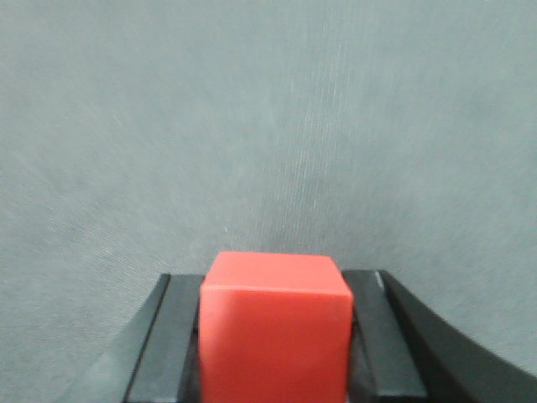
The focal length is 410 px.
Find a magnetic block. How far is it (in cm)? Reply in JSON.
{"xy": [277, 311], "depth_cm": 8.8}
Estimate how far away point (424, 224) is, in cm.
29.2
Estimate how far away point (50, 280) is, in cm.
27.7
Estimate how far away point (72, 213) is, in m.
0.296
